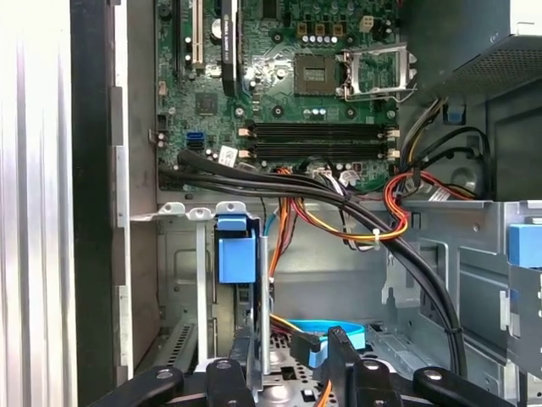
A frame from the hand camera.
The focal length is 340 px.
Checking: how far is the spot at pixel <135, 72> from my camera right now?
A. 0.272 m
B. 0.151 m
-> A.
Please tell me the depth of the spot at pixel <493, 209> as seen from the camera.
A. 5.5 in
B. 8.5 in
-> B.
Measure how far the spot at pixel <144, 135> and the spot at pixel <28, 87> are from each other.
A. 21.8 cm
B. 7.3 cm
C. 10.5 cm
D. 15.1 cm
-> D.
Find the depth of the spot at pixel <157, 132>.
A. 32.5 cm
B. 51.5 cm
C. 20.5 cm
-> A.
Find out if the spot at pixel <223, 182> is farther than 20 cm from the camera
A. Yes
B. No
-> A.
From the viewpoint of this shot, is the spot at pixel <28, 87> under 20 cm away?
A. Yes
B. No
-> B.
